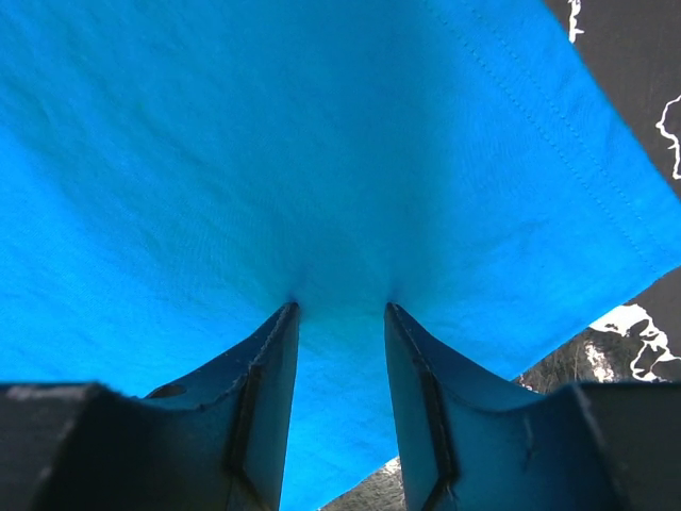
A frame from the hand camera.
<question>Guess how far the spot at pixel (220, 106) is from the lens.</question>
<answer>4.5 inches</answer>
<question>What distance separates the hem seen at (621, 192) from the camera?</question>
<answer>5.4 inches</answer>
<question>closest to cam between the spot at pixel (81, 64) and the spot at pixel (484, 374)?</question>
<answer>the spot at pixel (484, 374)</answer>
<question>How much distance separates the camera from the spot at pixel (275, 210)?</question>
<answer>5.2 inches</answer>
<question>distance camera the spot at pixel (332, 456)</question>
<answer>7.6 inches</answer>
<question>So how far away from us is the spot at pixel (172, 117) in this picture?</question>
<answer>4.6 inches</answer>
